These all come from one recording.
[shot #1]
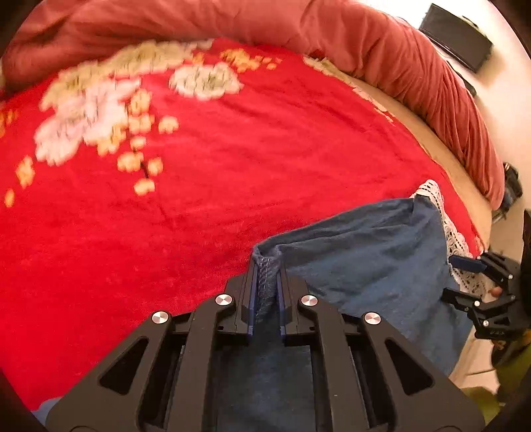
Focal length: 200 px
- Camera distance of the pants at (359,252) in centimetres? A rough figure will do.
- 14 cm
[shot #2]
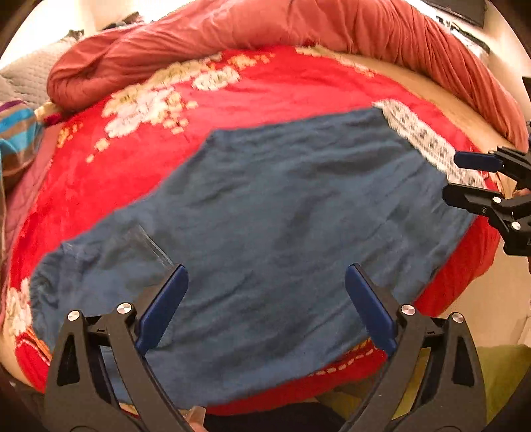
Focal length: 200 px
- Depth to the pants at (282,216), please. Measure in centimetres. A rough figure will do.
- 15 cm
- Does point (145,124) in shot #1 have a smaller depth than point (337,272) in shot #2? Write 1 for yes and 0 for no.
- 0
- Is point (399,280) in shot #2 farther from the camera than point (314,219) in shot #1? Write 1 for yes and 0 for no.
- 0
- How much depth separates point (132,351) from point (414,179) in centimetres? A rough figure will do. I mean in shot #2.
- 13 cm
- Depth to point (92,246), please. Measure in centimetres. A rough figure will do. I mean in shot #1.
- 10 cm
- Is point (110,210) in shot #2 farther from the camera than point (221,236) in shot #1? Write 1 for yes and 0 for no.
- 1
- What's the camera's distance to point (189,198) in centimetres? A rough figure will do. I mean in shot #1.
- 14 cm
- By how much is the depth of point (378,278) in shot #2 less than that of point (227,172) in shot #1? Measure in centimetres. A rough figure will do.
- 4 cm
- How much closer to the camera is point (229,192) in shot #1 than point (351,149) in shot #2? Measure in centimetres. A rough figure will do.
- 5 cm
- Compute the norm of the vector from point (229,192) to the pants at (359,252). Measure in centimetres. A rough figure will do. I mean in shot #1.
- 11 cm
